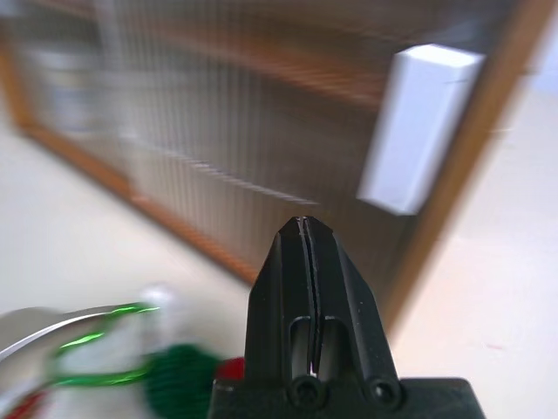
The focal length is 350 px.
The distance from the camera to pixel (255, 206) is 18.1 centimetres.
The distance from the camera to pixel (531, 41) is 9.4 centimetres.
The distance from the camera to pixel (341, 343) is 6.7 centimetres.
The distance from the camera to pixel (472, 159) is 11.8 centimetres.
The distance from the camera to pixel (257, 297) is 7.5 centimetres.
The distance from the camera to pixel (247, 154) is 17.9 centimetres.
